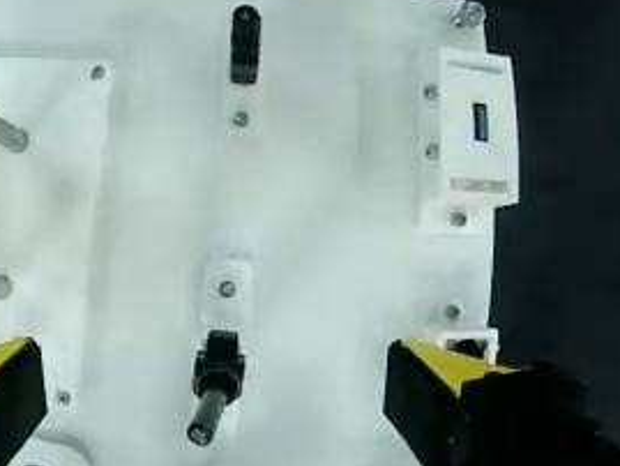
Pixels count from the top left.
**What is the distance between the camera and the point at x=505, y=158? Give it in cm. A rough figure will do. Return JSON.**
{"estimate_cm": 15}

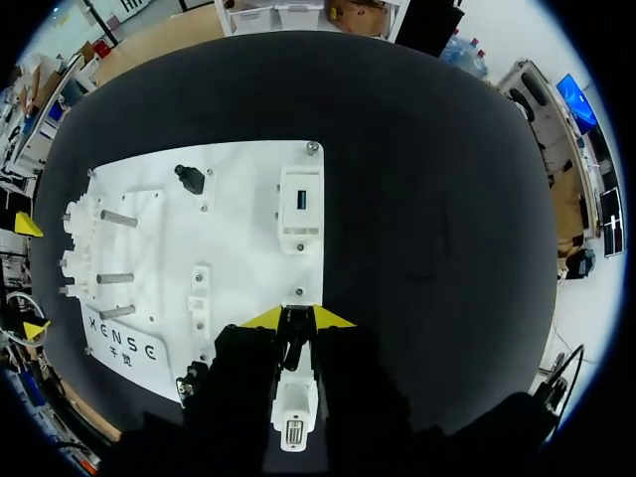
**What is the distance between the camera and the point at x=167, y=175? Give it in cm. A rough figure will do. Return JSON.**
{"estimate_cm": 16}

